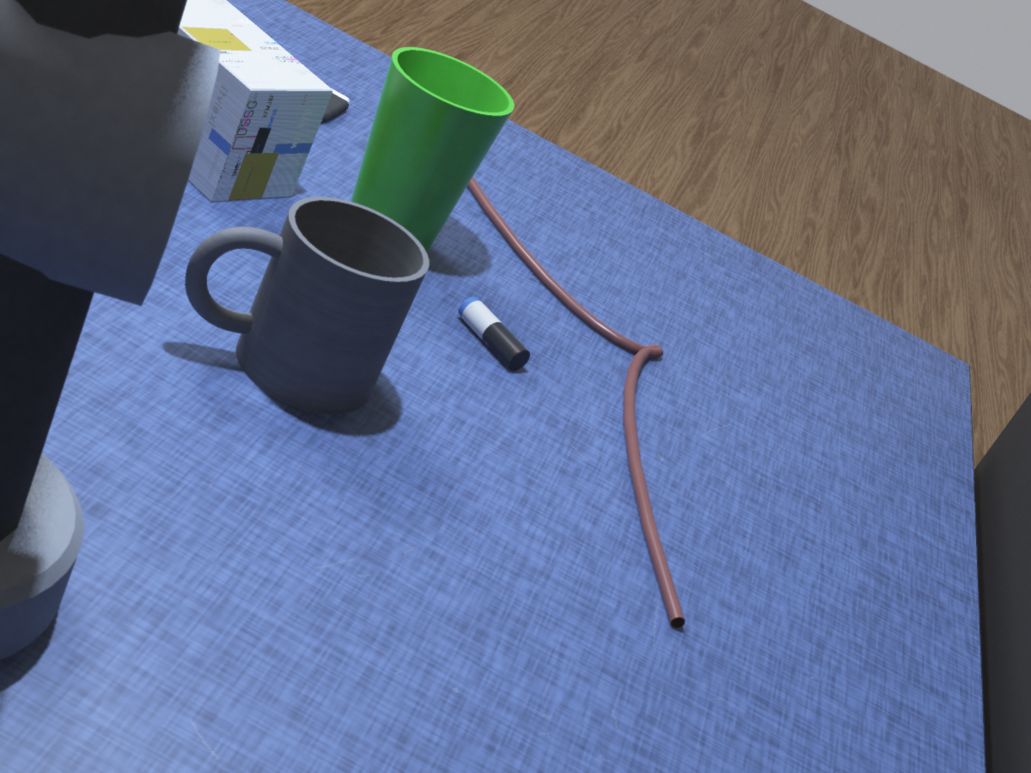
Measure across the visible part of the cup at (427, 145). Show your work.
Physical span: about 6.3 cm
Opposite edges: (376, 115), (474, 173)
Apparent span = sqrt((474 - 376)^2 + (173 - 115)^2) = 114 px
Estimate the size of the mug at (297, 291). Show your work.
Physical span: about 9.9 cm
Opposite edges: (198, 246), (396, 336)
Apparent span = sqrt((396 - 198)^2 + (336 - 246)^2) = 217 px
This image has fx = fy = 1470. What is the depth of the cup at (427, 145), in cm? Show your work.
Depth = focal length * physical span / apparent span = 1470 * 6.3 / 114 = 81.2 cm
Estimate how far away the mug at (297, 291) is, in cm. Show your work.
Depth = focal length * physical span / apparent span = 1470 * 9.9 / 217 = 67.1 cm
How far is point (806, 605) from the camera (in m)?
0.737
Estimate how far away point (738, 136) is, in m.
3.487
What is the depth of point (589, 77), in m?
3.374
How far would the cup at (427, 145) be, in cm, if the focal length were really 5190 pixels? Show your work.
Depth = focal length * physical span / apparent span = 5190 * 6.3 / 114 = 286.8 cm
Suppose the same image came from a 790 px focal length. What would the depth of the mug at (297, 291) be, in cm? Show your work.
Depth = focal length * physical span / apparent span = 790 * 9.9 / 217 = 36.0 cm
